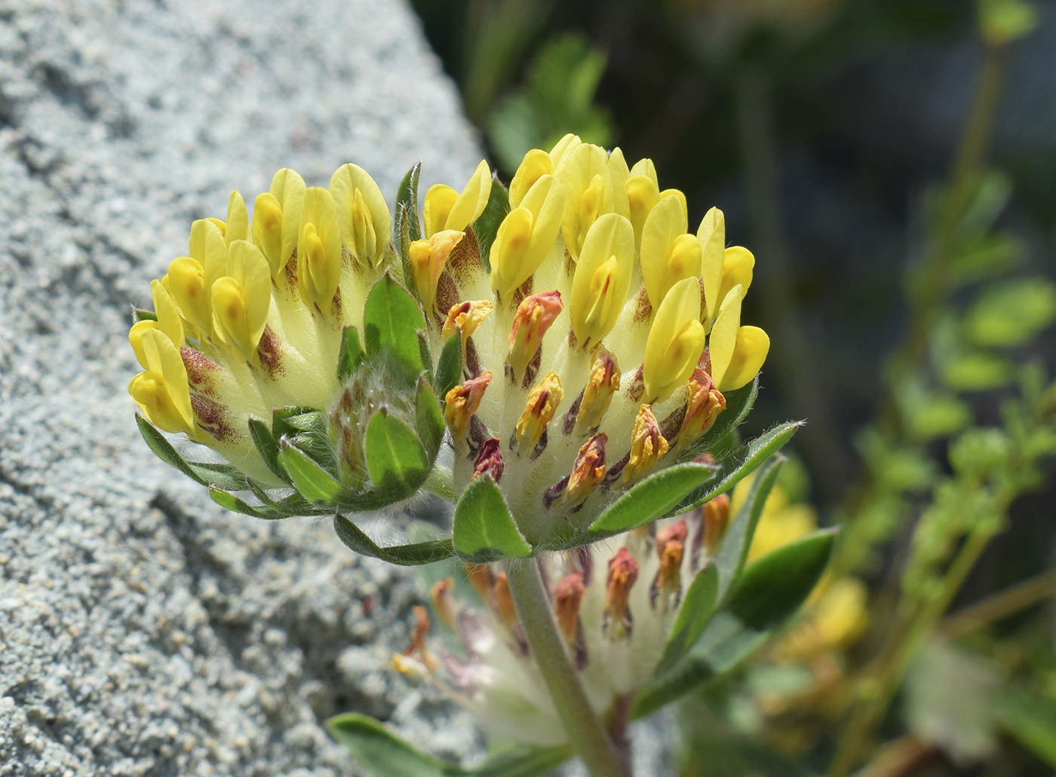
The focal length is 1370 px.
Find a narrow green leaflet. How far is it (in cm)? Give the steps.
Position in the image: (746, 616)
Edge pixels: (636, 716), (832, 532)
Span in the image = √((832 - 636)² + (716 - 532)²) = 269 px
True span ≈ 1.7 cm
Depth = focal length · true span / span in the image = 1370 · 1.7 / 269 = 8.7 cm
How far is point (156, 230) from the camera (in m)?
0.10
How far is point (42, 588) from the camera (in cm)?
8.1
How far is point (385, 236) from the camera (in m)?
0.07
